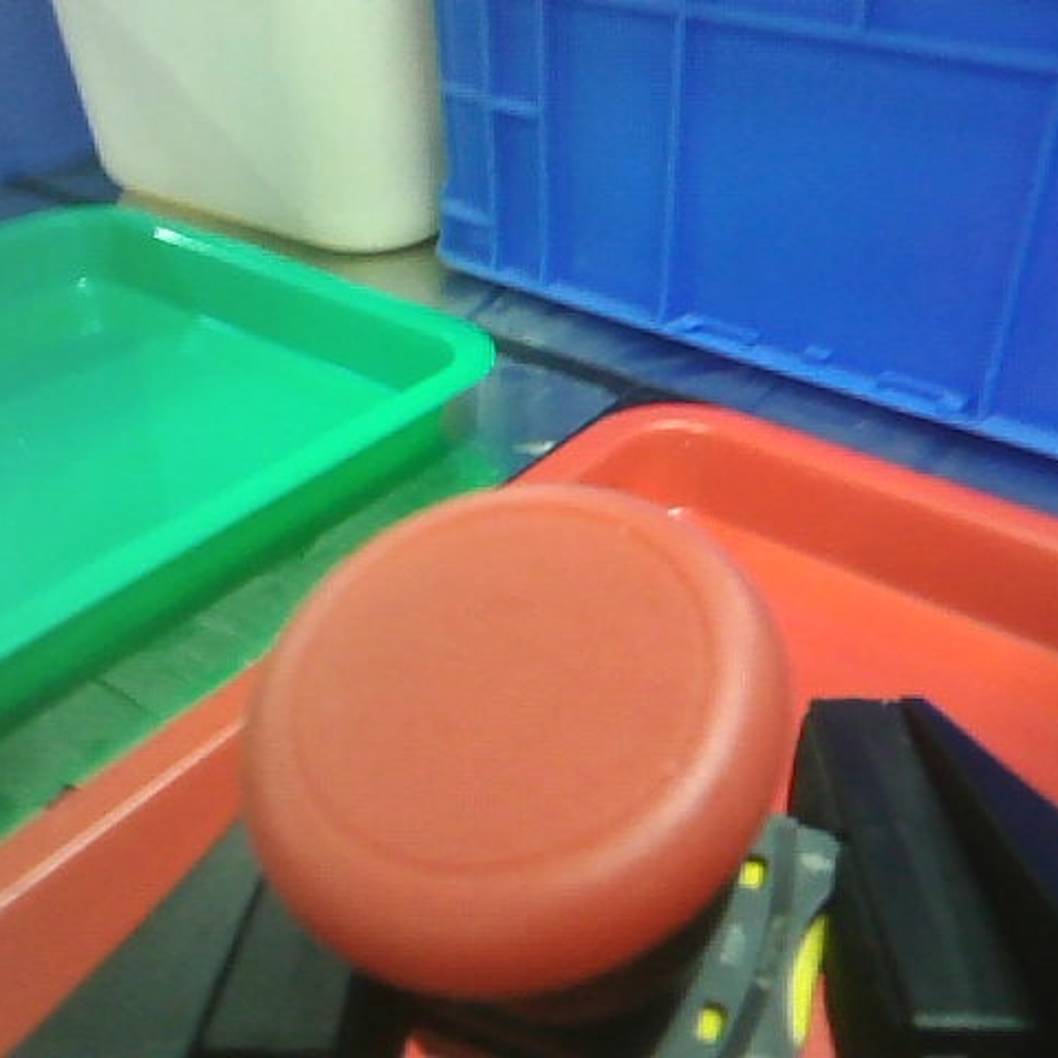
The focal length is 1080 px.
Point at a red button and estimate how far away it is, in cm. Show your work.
Pixel: (519, 726)
Endpoints: (303, 921), (731, 564)
Span in the image = √((731 - 303)² + (921 - 564)²) = 557 px
True span ≈ 3.9 cm
Depth = focal length × true span / span in the image = 1080 × 3.9 / 557 = 7.6 cm
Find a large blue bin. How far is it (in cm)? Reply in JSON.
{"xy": [1023, 221], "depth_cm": 36.1}
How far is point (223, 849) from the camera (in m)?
0.089
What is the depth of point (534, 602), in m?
0.082
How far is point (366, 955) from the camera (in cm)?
6.8
